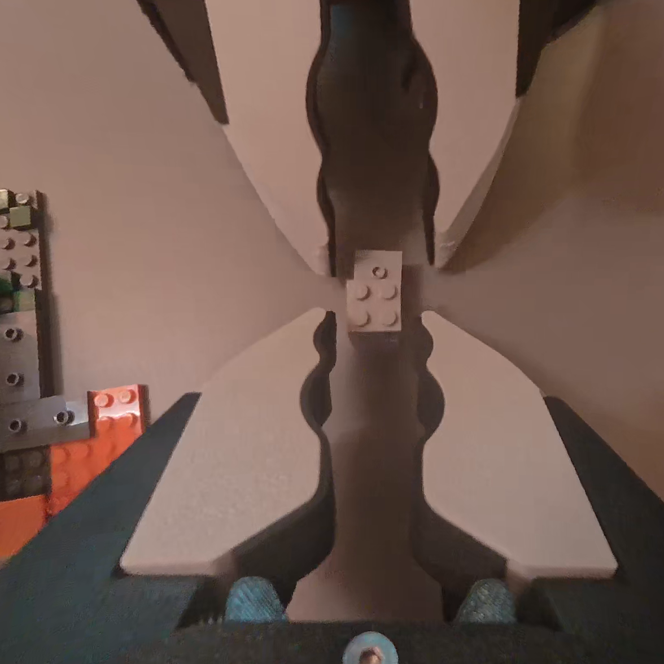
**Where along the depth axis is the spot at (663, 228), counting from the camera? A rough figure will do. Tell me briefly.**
Around 0.16 m.

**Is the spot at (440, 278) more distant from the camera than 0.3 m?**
no

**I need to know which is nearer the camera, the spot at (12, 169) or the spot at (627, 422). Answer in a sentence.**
The spot at (627, 422) sits closer.

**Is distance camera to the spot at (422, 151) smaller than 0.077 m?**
no

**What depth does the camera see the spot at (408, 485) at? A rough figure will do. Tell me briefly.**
About 0.15 m.

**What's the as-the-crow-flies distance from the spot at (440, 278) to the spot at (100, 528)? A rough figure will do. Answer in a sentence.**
I'd say 0.13 m.

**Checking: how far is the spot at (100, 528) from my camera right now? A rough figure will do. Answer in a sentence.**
It's about 0.07 m away.

